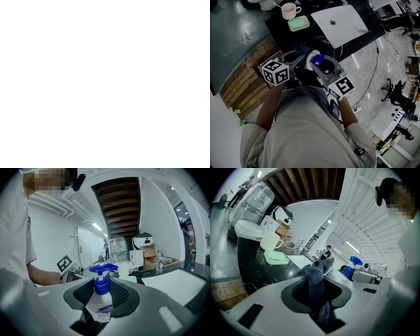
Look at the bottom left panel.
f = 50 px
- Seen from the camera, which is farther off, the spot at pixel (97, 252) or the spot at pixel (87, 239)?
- the spot at pixel (97, 252)
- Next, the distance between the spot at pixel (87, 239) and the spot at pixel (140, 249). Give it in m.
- 2.45 meters
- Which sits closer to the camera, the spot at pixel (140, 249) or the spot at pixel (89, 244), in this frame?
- the spot at pixel (140, 249)
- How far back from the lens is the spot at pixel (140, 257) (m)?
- 0.91 meters
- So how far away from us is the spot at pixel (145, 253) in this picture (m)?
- 0.91 meters
